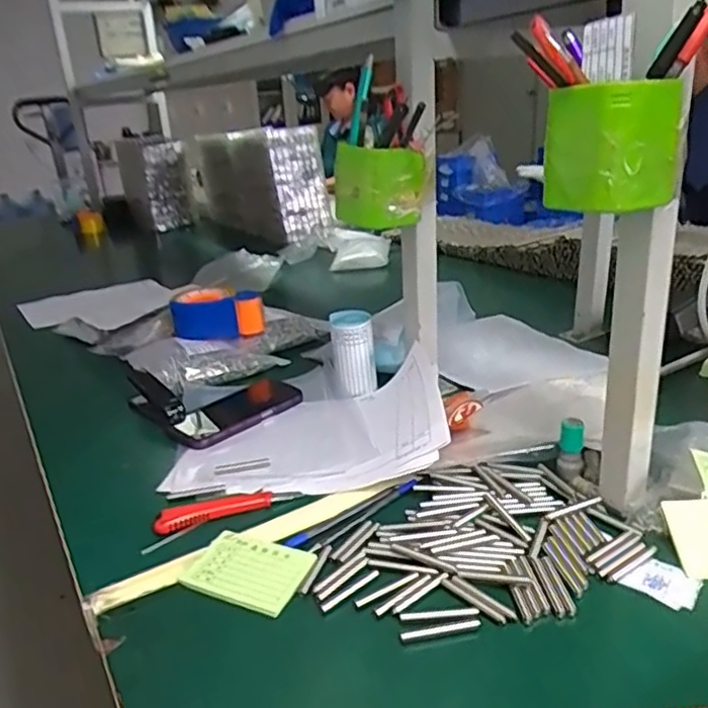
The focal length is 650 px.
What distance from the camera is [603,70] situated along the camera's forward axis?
1.549ft

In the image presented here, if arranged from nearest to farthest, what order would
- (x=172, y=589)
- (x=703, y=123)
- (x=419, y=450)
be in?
(x=172, y=589) < (x=419, y=450) < (x=703, y=123)

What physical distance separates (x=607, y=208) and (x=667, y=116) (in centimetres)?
7.0

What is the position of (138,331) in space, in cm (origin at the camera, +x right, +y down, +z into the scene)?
(-34.5, -3.6, 102.9)

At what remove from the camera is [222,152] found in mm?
2039

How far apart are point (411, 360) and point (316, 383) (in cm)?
15.2

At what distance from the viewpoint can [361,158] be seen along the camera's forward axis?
0.68 meters

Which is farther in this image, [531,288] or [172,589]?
[531,288]

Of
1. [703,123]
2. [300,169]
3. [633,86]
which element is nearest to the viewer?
[633,86]

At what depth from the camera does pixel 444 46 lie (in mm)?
695

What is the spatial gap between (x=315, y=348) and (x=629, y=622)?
0.67 metres

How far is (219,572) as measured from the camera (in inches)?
21.52

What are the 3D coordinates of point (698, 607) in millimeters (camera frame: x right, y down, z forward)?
(256, 188, 479)

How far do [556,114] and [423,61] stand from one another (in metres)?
0.29

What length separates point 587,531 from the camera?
22.01 inches

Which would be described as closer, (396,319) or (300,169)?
(396,319)

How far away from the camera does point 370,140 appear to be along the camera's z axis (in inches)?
27.75

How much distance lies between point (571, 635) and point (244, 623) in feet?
0.80

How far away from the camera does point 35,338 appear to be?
1.28 m

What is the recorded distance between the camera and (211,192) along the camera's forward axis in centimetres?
227.6

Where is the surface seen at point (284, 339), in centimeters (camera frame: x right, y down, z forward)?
(-11.2, -2.4, 104.2)

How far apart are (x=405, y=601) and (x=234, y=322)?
1.949 feet

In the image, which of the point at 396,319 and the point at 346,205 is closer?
the point at 346,205
